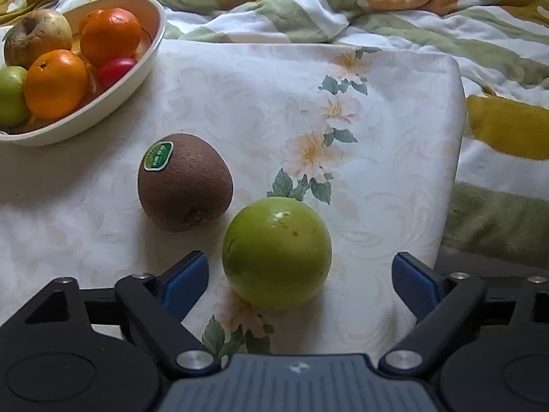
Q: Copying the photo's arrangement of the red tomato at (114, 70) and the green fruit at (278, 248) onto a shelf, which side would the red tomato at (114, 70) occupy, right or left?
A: left
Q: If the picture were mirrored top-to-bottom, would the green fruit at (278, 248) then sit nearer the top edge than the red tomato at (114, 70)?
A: yes
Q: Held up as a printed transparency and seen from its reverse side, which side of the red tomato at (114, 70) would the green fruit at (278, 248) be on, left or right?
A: left
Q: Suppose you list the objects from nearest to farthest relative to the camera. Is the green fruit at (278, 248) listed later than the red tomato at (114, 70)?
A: no
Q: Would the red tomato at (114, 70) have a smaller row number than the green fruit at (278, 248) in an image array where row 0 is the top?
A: yes
